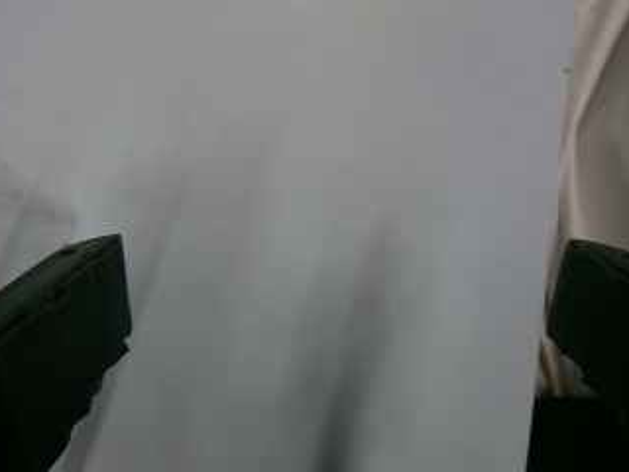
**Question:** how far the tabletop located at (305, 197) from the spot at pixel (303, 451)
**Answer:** Around 4.0 in

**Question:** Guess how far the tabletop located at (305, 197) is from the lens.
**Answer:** Around 7.4 in

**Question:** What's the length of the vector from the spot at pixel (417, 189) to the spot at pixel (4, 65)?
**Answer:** Around 8.1 in

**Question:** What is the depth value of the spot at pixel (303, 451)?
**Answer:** Around 6.2 in

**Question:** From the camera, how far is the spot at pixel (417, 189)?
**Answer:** Around 7.6 in

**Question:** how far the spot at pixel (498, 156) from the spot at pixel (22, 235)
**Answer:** Around 8.4 in

